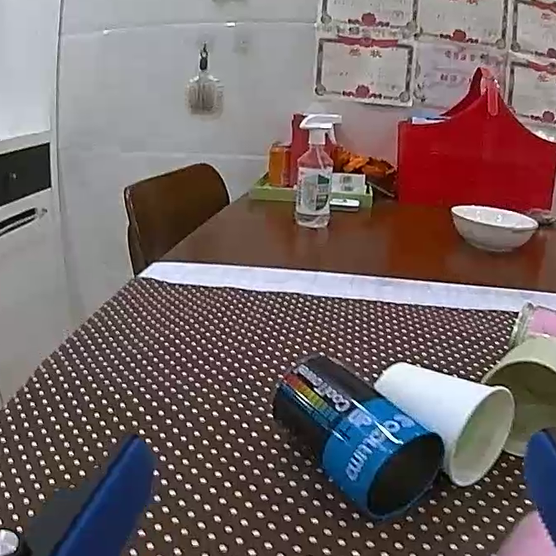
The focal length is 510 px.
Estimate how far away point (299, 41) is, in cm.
131.1
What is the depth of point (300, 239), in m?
0.883
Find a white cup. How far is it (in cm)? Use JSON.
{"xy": [452, 420], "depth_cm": 31.6}
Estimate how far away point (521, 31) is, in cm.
125.3
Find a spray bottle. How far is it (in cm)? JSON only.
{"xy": [313, 176], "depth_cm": 94.2}
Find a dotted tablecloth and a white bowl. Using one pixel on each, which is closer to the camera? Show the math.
Dotted tablecloth: pixel (208, 373), depth ≈ 45.7 cm
White bowl: pixel (492, 227), depth ≈ 87.6 cm
Depths: 45.7 < 87.6
Closer: dotted tablecloth
